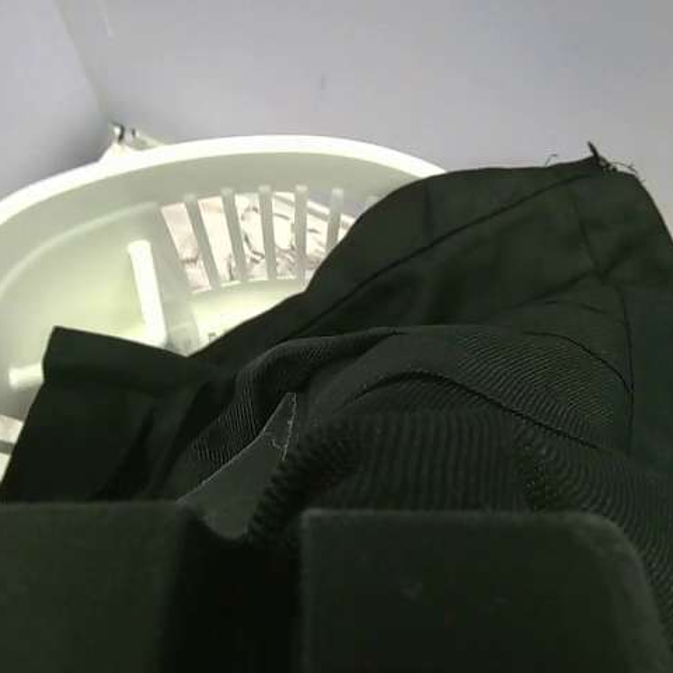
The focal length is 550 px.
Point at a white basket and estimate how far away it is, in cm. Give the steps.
Position in the image: (77, 251)
Endpoints: (67, 173), (189, 351)
Size in the image = sqrt((189 - 67)^2 + (351 - 173)^2) = 216 px
Physical size: about 12.8 cm
Distance = focal length * physical size / size in the image = 550 * 12.8 / 216 = 32.6 cm
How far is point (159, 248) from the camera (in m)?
0.348
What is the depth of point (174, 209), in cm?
32.8
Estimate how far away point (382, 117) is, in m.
0.371
